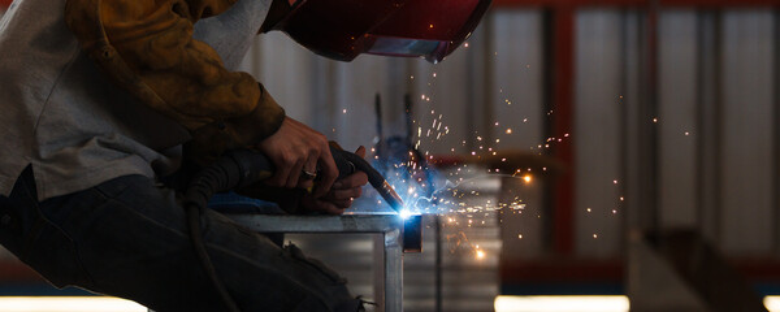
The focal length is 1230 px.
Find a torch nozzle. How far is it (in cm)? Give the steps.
Pixel: (372, 178)
Opposite edges: (332, 148), (402, 206)
Size in the image = √((402 − 332)² + (206 − 148)²) = 91 px
True size ≈ 12.0 cm
Depth = focal length × true size / size in the image = 1230 × 12.0 / 91 = 162.2 cm
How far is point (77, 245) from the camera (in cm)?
132.3
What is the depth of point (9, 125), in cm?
133.3
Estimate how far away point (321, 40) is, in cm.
169.2
